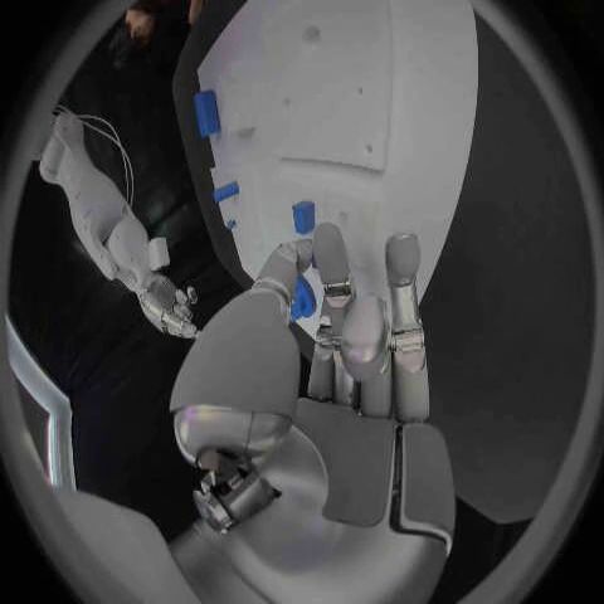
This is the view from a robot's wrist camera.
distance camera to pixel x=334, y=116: 95 mm.
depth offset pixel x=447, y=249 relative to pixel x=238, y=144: -90 mm.
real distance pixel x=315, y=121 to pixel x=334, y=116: 19 mm.
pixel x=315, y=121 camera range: 107 mm.
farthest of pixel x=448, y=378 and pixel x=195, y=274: Pixel x=195, y=274.
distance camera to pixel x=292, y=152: 139 mm.
